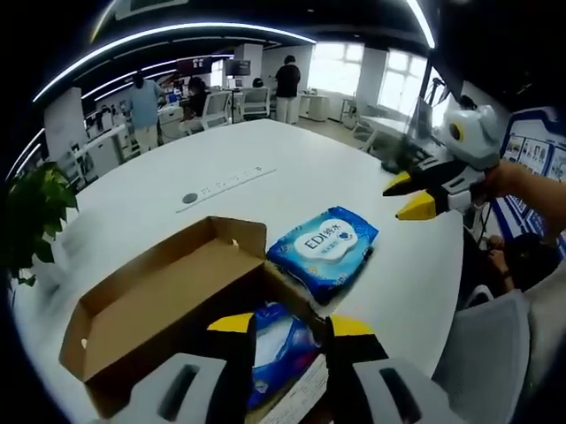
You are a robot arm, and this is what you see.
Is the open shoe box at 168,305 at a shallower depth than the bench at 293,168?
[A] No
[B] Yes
B

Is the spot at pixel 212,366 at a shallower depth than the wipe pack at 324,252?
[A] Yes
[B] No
A

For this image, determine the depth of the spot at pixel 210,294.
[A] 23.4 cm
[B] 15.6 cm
B

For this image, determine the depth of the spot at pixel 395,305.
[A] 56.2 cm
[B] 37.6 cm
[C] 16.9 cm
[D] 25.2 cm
D

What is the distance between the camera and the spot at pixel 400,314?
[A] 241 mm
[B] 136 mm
A

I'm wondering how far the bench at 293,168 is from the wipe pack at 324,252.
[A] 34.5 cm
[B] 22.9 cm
A

